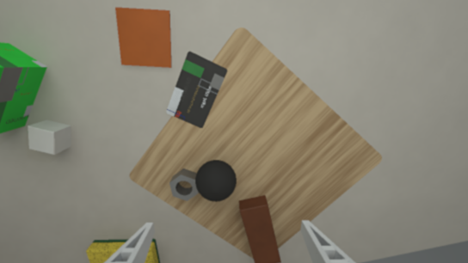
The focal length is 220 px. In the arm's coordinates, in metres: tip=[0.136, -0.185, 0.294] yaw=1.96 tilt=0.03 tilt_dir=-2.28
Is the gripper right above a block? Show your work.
Block: at (260, 230)
Where the gripper would land: (228, 126)
Offset right in the image ≈ 0.047 m
Offset up in the image ≈ -0.158 m
Image right, in the arm's axes = (cos(yaw), sin(yaw)) = (cos(1.96), sin(1.96)) = (-0.379, 0.925)
Image up, in the arm's axes = (-sin(yaw), cos(yaw)) = (-0.925, -0.379)
Move = offset right * image right + offset up * image up = 0.047 * (-0.379, 0.925) + (-0.158) * (-0.925, -0.379) = (0.128, 0.103) m
Goal = tip + move = (0.136, -0.185) + (0.128, 0.103) = (0.264, -0.082) m
Length of the move = sqrt(0.128^2 + 0.103^2) = 0.164 m
Lined up (within 0.02 m)? 0.164 >= 0.02, so no
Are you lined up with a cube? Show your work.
Cube: at (49, 137)
Where the gripper would land: (228, 126)
Offset right in the image ≈ -0.228 m
Offset up in the image ≈ -0.002 m
Image right, in the arm's axes = (cos(yaw), sin(yaw)) = (cos(1.96), sin(1.96)) = (-0.379, 0.925)
Image up, in the arm's axes = (-sin(yaw), cos(yaw)) = (-0.925, -0.379)
Move = offset right * image right + offset up * image up = -0.228 * (-0.379, 0.925) + (-0.002) * (-0.925, -0.379) = (0.088, -0.210) m
Goal = tip + move = (0.136, -0.185) + (0.088, -0.210) = (0.224, -0.395) m
Length of the move = sqrt(0.088^2 + (-0.210)^2) = 0.228 m
Lined up (within 0.02 m)? 0.228 >= 0.02, so no
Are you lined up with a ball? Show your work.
Ball: at (216, 180)
Where the gripper would land: (228, 126)
Offset right in the image ≈ -0.016 m
Offset up in the image ≈ -0.054 m
Image right, in the arm's axes = (cos(yaw), sin(yaw)) = (cos(1.96), sin(1.96)) = (-0.379, 0.925)
Image up, in the arm's axes = (-sin(yaw), cos(yaw)) = (-0.925, -0.379)
Move = offset right * image right + offset up * image up = -0.016 * (-0.379, 0.925) + (-0.054) * (-0.925, -0.379) = (0.056, 0.006) m
Goal = tip + move = (0.136, -0.185) + (0.056, 0.006) = (0.192, -0.179) m
Length of the move = sqrt(0.056^2 + 0.006^2) = 0.056 m
Lined up (within 0.02 m)? 0.056 >= 0.02, so no
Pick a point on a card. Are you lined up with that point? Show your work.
Card: at (196, 89)
Where the gripper would land: (228, 126)
Offset right in the image ≈ -0.041 m
Offset up in the image ≈ 0.051 m
Image right, in the arm's axes = (cos(yaw), sin(yaw)) = (cos(1.96), sin(1.96)) = (-0.379, 0.925)
Image up, in the arm's axes = (-sin(yaw), cos(yaw)) = (-0.925, -0.379)
Move = offset right * image right + offset up * image up = -0.041 * (-0.379, 0.925) + 0.051 * (-0.925, -0.379) = (-0.032, -0.057) m
Goal = tip + move = (0.136, -0.185) + (-0.032, -0.057) = (0.104, -0.242) m
Length of the move = sqrt((-0.032)^2 + (-0.057)^2) = 0.065 m
Lined up (within 0.02 m)? 0.065 >= 0.02, so no
